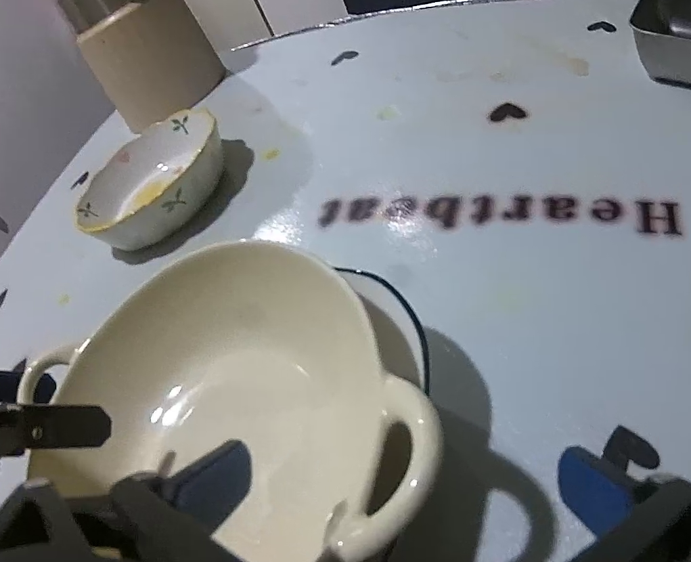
Camera-to-spot at (162, 292) range? Roughly is fine.

10 in

For my depth test, please say which of the spot at (80, 488) and the spot at (499, 268) is the farther object.

The spot at (499, 268)

Range to the spot at (114, 394)? Roughly is fine.

9 in

